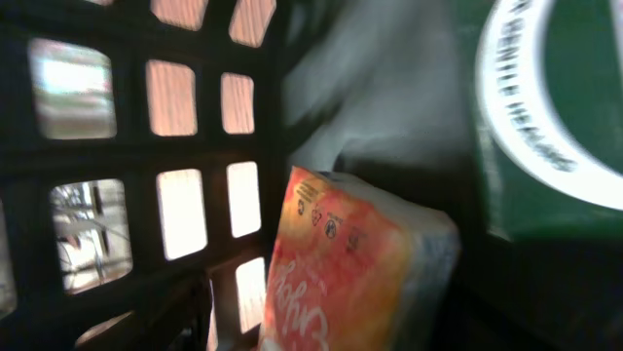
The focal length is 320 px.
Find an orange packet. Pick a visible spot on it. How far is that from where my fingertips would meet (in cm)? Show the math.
Where the fingertips would meet: pixel (310, 288), depth ~ 9.5 cm
Orange packet: pixel (341, 263), depth ~ 7.7 cm
Forward = object depth - fingertip depth = 7.7 - 9.5 = -1.8 cm
Right of the fingertips ~ 0.8 cm
Down from the fingertips ~ -1.2 cm
Total distance = sqrt(forward**2 + right**2 + down**2) = sqrt((-1.8)**2 + 0.8**2 + (-1.2)**2) = 2.3 cm
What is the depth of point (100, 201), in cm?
7.5
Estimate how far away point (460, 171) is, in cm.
8.3
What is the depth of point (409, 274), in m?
0.067
